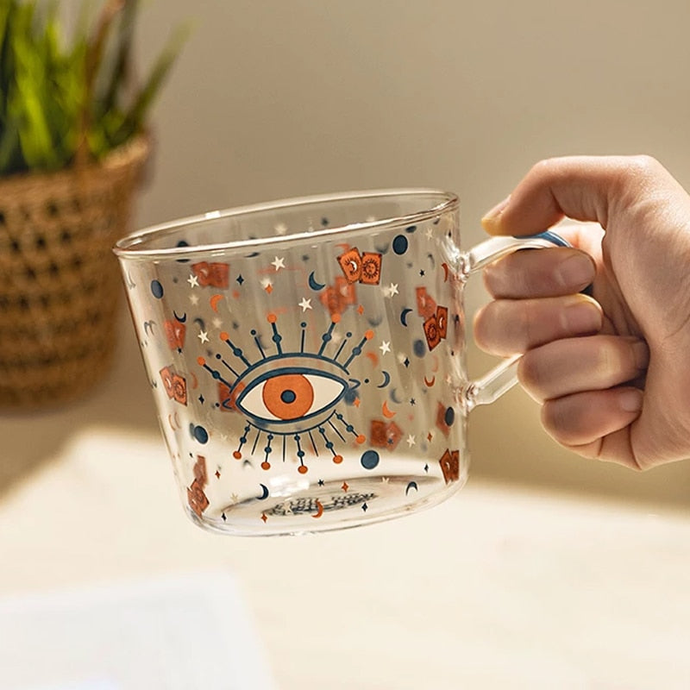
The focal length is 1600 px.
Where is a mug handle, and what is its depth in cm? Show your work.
Position in the image: (477, 263)
Edges: (486, 403), (511, 237)
Size in pixels = √((511 − 486)² + (403 − 237)²) = 168 px
Actual size ≈ 5.1 cm
Distance from the camera = focal length × actual size ÷ size in pixels = 1600 × 5.1 ÷ 168 = 48.6 cm
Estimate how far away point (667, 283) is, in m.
0.50
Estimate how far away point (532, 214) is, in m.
0.51
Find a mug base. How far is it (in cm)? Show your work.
Position in the image: (329, 505)
Edges: (197, 523), (463, 482)
Size in pixels = √((463 − 197)² + (523 − 482)²) = 269 px
Actual size ≈ 7.8 cm
Distance from the camera = focal length × actual size ÷ size in pixels = 1600 × 7.8 ÷ 269 = 46.4 cm
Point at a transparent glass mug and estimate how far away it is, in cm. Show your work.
Position in the image: (311, 355)
Edges: (156, 400), (560, 241)
Size in pixels = √((560 − 156)² + (400 − 241)²) = 434 px
Actual size ≈ 12.2 cm
Distance from the camera = focal length × actual size ÷ size in pixels = 1600 × 12.2 ÷ 434 = 45.0 cm
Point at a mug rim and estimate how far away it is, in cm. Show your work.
Position in the image: (382, 223)
Edges: (113, 247), (457, 197)
Size in pixels = √((457 − 113)² + (247 − 197)²) = 348 px
Actual size ≈ 10.0 cm
Distance from the camera = focal length × actual size ÷ size in pixels = 1600 × 10.0 ÷ 348 = 46.0 cm
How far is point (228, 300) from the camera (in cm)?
43.2
